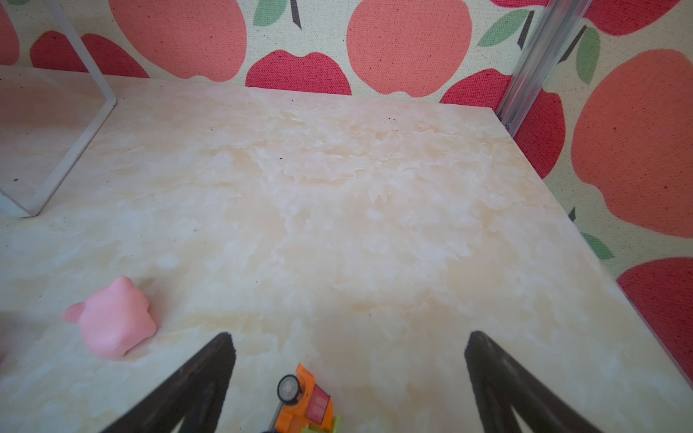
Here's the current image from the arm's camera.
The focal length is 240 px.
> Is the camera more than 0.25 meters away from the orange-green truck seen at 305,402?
No.
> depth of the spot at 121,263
~0.187 meters.
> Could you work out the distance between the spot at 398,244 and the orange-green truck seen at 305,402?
~0.136 meters.
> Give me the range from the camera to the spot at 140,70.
~0.403 meters.
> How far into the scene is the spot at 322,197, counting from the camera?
~0.250 meters.
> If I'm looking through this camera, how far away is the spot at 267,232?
~0.216 meters.
